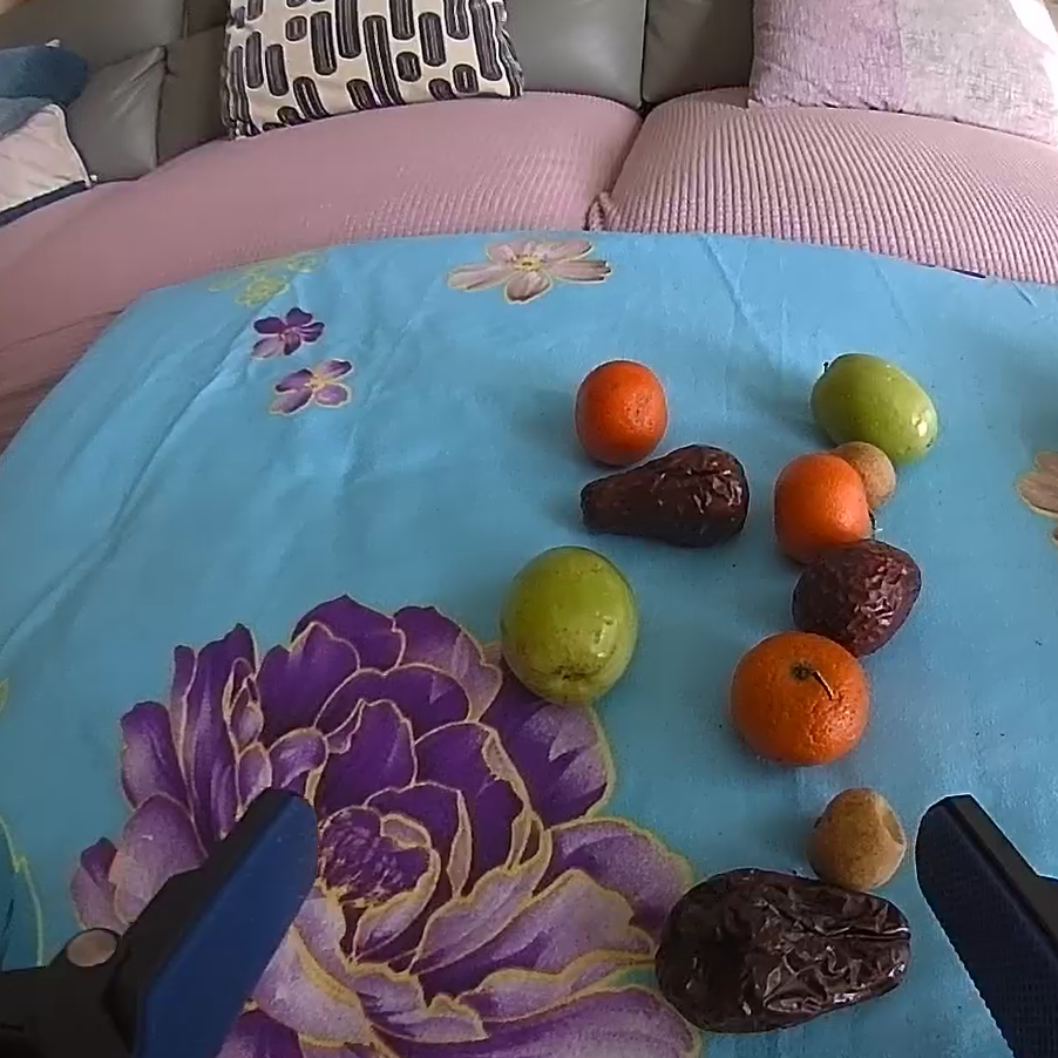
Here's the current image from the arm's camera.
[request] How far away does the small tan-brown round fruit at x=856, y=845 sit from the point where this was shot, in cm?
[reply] It's roughly 15.2 cm from the lens.
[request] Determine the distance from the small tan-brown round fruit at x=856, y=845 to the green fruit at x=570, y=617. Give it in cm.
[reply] 9.1 cm
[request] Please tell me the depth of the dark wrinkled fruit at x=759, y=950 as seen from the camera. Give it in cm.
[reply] About 12.8 cm from the camera.
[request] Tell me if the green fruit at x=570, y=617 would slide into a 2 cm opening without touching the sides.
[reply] No
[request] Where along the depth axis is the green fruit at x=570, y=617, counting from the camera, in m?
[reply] Looks like 0.186 m.
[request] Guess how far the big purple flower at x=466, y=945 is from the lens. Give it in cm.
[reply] 15.5 cm from the camera.
